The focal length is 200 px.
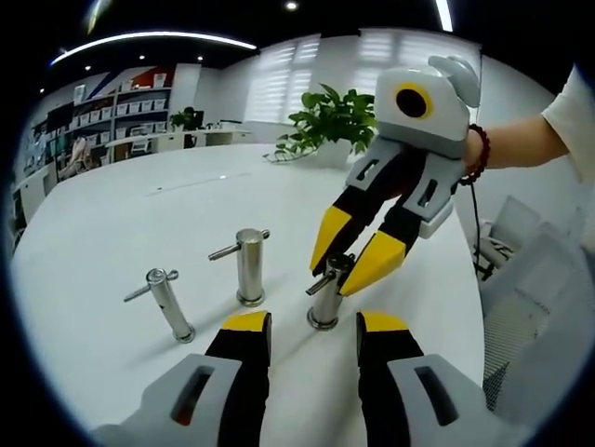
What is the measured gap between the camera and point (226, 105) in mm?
3995

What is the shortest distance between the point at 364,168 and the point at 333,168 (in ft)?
2.174

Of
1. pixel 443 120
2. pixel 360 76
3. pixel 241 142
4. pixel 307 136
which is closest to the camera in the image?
pixel 443 120

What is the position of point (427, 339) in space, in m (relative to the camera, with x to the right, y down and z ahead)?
(0.110, 0.106, 0.139)

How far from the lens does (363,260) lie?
11.4 centimetres

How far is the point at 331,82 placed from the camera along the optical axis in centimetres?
231.8

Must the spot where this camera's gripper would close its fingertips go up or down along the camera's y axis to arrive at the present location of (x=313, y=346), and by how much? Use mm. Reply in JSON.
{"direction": "down", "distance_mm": 32}

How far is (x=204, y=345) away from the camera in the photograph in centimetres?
10.8

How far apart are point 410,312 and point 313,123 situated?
2.327 ft

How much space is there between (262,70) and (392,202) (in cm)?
428.1

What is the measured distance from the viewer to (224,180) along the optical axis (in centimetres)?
42.3

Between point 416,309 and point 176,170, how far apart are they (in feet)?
2.031

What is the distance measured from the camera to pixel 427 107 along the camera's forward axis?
0.308ft

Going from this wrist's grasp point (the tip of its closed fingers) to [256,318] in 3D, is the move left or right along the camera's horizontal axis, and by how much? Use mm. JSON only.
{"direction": "left", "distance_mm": 33}

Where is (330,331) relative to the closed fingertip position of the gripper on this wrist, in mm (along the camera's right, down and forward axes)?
(12, 27, 27)

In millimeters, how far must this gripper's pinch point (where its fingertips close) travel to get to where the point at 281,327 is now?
41

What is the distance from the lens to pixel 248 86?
3.403 metres

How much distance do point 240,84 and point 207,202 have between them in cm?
489.0

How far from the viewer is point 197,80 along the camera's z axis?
344.7 cm

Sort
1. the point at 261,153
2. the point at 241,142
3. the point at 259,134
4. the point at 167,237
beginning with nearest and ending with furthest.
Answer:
the point at 167,237 → the point at 261,153 → the point at 241,142 → the point at 259,134

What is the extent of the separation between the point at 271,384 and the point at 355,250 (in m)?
0.199

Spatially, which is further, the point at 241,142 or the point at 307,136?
the point at 241,142

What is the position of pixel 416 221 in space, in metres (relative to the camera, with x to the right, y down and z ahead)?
(0.066, -0.004, 0.112)

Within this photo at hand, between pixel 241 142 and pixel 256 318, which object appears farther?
pixel 241 142

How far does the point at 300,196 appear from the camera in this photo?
0.410 m

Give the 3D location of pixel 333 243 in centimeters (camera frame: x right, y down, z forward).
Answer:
(1.5, 1.1, 12.9)

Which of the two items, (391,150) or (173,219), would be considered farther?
(173,219)
